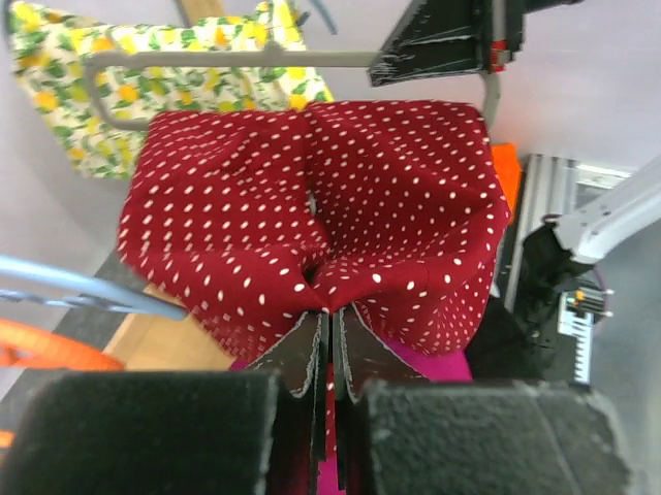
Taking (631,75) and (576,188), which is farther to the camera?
(576,188)

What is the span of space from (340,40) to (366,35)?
54mm

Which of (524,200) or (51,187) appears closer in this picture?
(51,187)

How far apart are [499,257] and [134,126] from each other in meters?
0.605

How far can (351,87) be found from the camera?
0.842 meters

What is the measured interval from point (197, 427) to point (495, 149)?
2.846 feet

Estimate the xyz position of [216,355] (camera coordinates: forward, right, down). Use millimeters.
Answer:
(656, -195, 173)

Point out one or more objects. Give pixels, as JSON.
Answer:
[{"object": "hanger", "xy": [258, 61]}, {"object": "skirt", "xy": [310, 186]}]

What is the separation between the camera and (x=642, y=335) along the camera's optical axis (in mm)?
618

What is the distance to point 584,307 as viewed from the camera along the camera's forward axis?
649mm

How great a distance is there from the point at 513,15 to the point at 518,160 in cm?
66.9

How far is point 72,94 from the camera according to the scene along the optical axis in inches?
19.61

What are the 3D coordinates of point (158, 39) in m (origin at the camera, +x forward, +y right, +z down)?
(0.447, -0.199, -0.234)

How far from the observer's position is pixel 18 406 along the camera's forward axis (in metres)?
0.648

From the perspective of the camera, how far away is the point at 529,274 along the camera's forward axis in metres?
0.614

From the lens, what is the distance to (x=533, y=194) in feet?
2.536

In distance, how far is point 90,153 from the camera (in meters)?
0.561

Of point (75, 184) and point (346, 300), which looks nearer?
point (346, 300)
